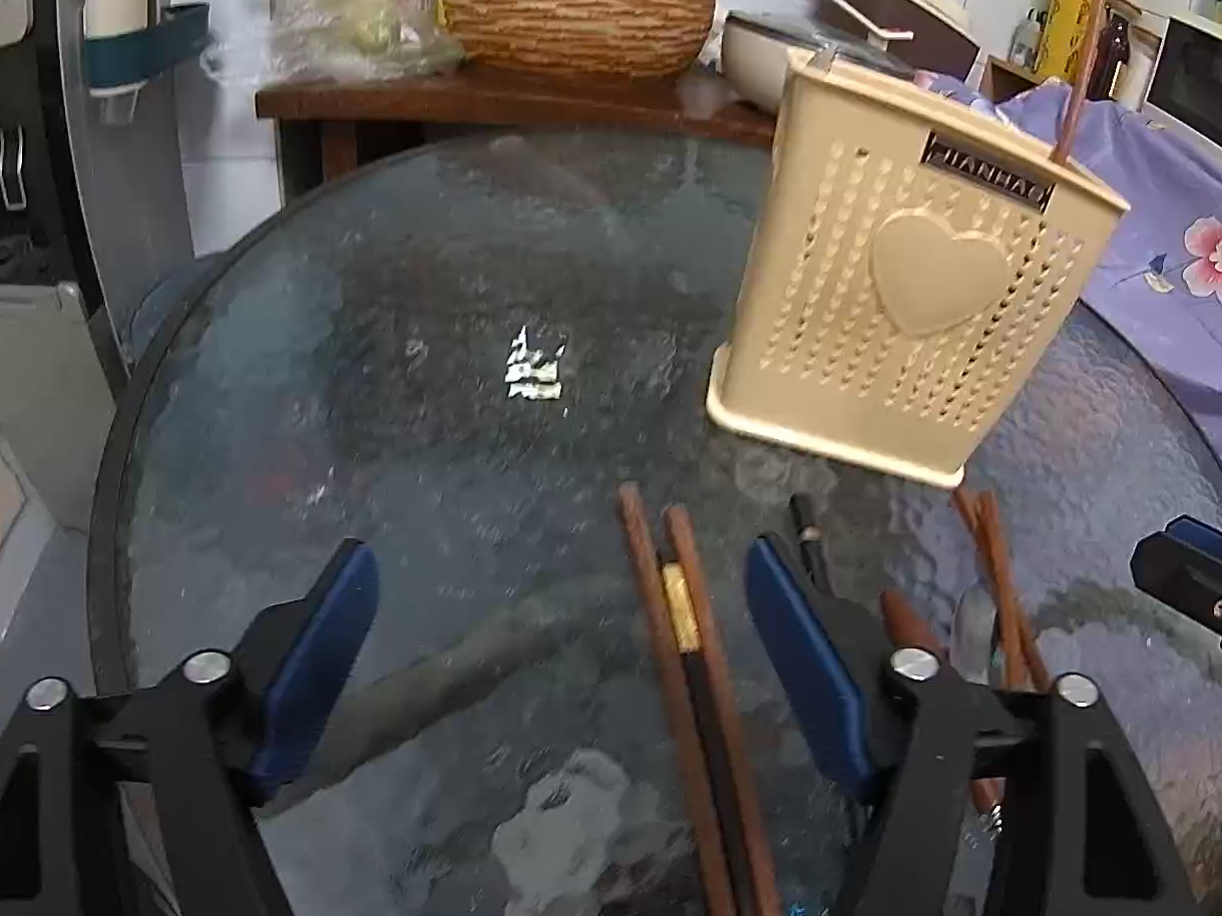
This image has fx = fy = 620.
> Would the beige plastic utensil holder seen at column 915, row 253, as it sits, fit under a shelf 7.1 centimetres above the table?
Nope.
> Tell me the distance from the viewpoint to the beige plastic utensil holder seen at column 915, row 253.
The beige plastic utensil holder seen at column 915, row 253 sits about 19.1 centimetres away.
